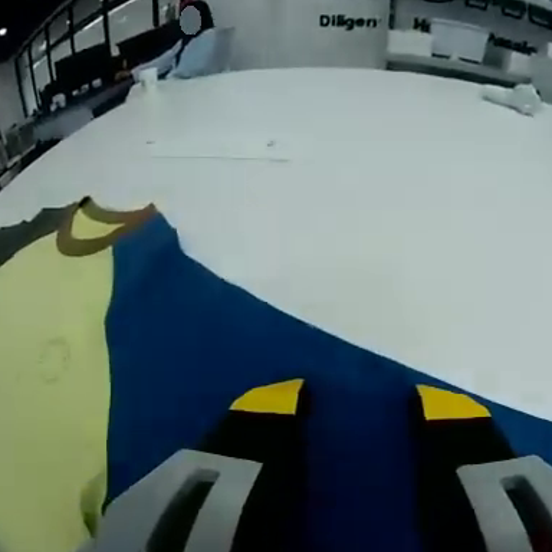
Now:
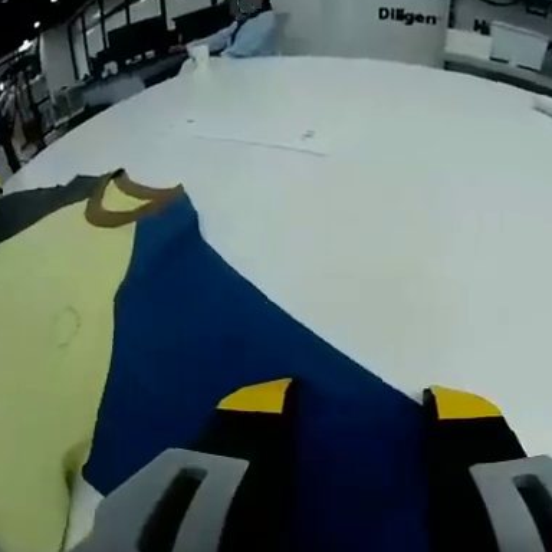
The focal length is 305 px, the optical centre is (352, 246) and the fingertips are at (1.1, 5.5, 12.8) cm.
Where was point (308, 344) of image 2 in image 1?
[313, 342]
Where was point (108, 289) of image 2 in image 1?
[95, 317]
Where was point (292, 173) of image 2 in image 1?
[262, 181]
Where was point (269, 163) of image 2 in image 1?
[237, 174]
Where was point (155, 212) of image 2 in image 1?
[130, 234]
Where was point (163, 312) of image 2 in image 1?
[157, 331]
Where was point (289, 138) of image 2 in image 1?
[252, 149]
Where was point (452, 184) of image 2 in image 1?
[417, 176]
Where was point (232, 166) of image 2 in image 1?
[200, 181]
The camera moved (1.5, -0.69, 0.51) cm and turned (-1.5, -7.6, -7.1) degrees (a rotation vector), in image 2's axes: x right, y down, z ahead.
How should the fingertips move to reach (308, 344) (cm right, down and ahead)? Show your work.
Match in image 1: (313, 342)
Lens distortion: small
Without the rotation = (313, 342) rotated by (1.5, 7.6, 7.1) degrees = (343, 329)
Disparity in x = 343 - 308 = 35 px
Pixels from centre = 343 - 352 = -9 px
Depth = (focal length * move right - pixels from centre * move ahead) / disparity = (305 * 1.5 - (-9) * 0.51) / 35 = (457.5 - (-4.59)) / 35 = 462.09 / 35 = 13.2 cm
Right of the camera ≈ -2.0 cm
Down from the camera ≈ 4.5 cm
From the fingertips = (right, down, depth) - fingertips = (-2.0, 4.5, 13.2) - (1.1, 5.5, 12.8) = (-3.1, -1.0, 0.4) cm
Would closing now pinch that exact spot? maybe
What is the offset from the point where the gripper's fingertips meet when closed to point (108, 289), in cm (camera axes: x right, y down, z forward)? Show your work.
Match in image 1: (95, 317)
Lens distortion: too large to triangulate
Depth ≈ 14.9 cm
Right of the camera ≈ -15.8 cm
Down from the camera ≈ 2.8 cm
From the fingertips = (right, down, depth) - fingertips = (-15.8, 2.8, 14.9) - (1.1, 5.5, 12.8) = (-16.9, -2.7, 2.1) cm
Would closing now pinch that exact spot? no
